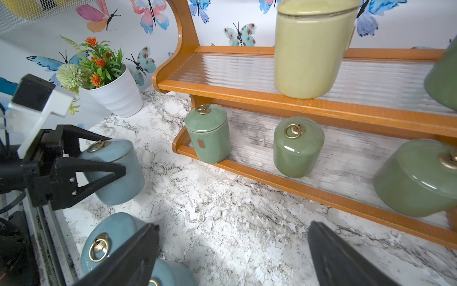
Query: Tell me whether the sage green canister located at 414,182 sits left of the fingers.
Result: no
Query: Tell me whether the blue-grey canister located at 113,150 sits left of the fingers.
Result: yes
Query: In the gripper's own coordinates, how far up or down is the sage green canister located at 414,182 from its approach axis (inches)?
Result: It's 1.5 inches down.
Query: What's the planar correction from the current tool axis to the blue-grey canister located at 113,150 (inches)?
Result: Go 7.5 inches left and 1.5 inches down.
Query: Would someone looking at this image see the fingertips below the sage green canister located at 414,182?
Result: Yes.
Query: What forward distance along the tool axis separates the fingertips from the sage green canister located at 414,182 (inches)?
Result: 3.5 inches along the approach axis.
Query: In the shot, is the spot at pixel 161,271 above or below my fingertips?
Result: In the shot, the spot at pixel 161,271 is below the fingertips.
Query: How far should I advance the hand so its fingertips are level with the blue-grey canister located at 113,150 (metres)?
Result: About 0.160 metres, forward only.
